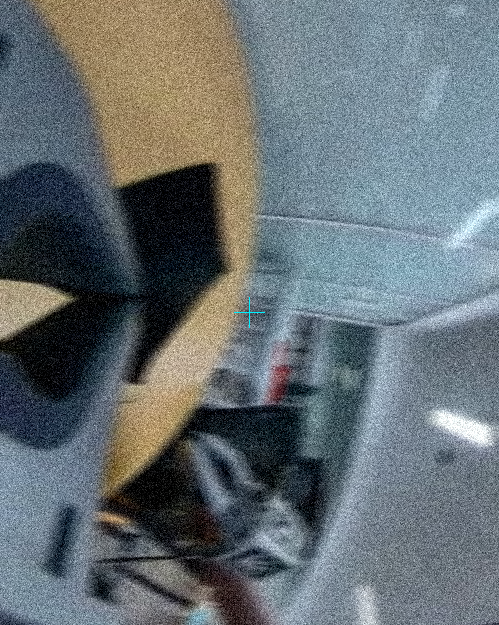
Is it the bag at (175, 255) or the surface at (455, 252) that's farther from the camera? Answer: the surface at (455, 252)
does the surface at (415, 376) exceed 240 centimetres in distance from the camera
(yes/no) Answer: yes
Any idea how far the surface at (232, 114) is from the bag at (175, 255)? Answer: 38.3 centimetres
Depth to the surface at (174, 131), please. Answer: 28.6 centimetres
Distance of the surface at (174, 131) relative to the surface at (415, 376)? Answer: 457.9 centimetres
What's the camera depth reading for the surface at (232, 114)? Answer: 43.2 centimetres
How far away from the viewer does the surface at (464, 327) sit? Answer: 250.7 centimetres
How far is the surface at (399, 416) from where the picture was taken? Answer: 341.8 centimetres
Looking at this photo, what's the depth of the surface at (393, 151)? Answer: 60.9 centimetres
